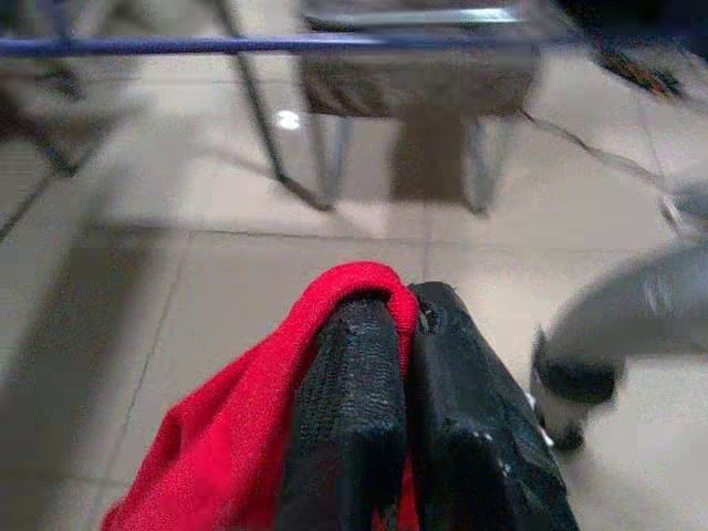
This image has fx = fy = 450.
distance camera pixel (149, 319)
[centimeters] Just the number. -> 95.5
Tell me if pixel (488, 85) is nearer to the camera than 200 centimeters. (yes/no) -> Yes.
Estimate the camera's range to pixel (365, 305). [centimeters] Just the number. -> 7.5
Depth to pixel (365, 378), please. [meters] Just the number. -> 0.062
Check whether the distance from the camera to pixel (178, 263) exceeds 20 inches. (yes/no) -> Yes.
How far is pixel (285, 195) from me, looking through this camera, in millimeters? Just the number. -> 1084
